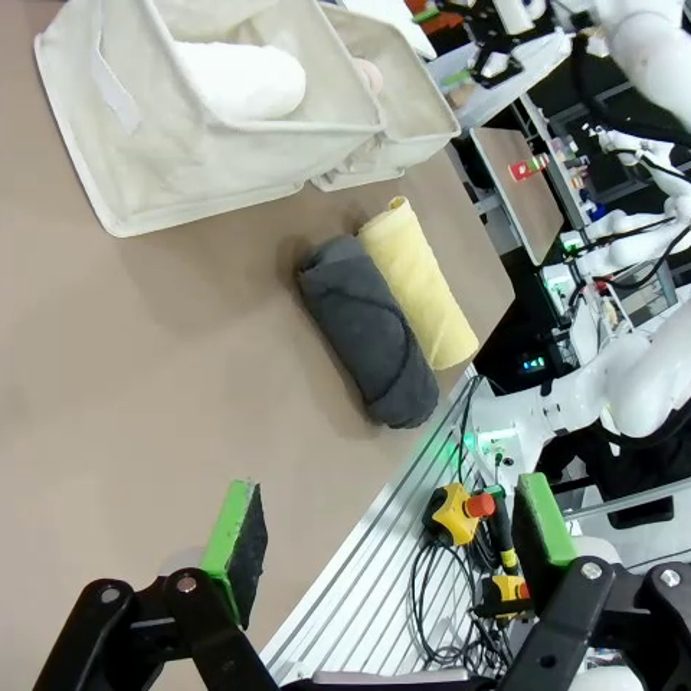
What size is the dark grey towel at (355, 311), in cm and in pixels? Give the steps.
True size ≈ 20.5 cm
Edges: (319, 248), (420, 424)
Size in the image = sqrt((420 - 319)^2 + (424 - 248)^2) = 203 px
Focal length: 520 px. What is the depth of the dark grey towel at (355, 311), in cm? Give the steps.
Distance = focal length * true size / size in the image = 520 * 20.5 / 203 = 52.5 cm
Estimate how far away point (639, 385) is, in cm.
84.9
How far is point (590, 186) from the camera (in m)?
4.09
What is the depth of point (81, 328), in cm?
31.6
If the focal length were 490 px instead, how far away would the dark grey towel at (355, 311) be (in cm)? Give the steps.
Distance = focal length * true size / size in the image = 490 * 20.5 / 203 = 49.5 cm
